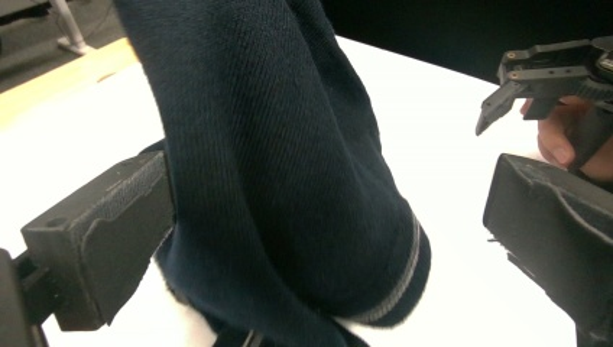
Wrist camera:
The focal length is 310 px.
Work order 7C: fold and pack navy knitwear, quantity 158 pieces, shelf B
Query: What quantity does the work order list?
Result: 158 pieces
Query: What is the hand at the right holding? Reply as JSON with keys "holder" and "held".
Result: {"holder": "hand", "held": "black gripper-like device"}
Query: How far are the grey-striped ribbed hem located at (401,282) and the point at (602,198) from each other? Use inches. Use a full sentence.
Result: The grey-striped ribbed hem located at (401,282) and the point at (602,198) sit about 3.5 inches from each other.
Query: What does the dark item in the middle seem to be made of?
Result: Ribbed knit fabric
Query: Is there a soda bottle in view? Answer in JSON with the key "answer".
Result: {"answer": "no"}
